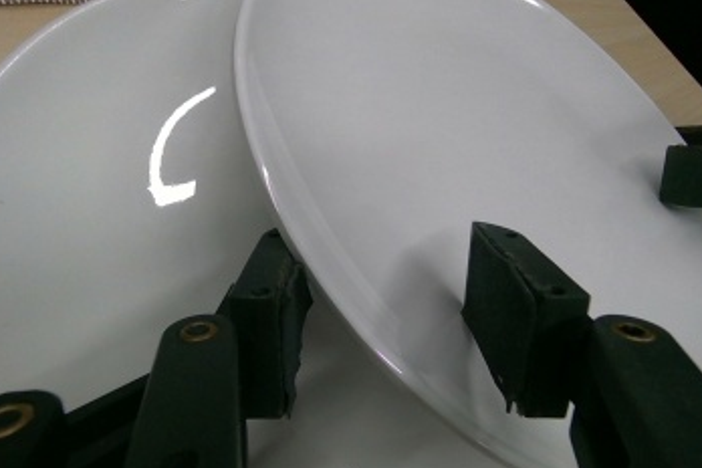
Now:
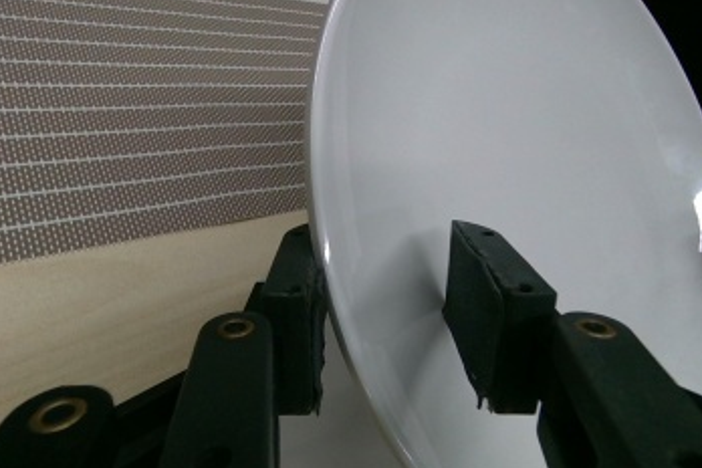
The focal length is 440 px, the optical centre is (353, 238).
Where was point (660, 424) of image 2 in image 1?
on the gripper
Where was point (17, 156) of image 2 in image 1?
out of view
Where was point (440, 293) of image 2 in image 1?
moved
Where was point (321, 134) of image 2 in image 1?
moved
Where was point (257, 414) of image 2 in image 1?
on the gripper
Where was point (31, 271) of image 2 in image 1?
out of view
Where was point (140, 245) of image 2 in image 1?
out of view
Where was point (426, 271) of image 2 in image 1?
moved
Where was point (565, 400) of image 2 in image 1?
on the gripper
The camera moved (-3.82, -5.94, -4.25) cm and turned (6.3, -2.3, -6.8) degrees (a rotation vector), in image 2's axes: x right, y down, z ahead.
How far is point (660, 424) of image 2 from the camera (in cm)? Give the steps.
Match in image 1: it moves with the camera, so can't triangulate
Estimated depth ≈ 5.0 cm
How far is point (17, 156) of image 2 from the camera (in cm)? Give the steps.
Match in image 1: out of view, so can't triangulate
Estimated depth ≈ 16.0 cm
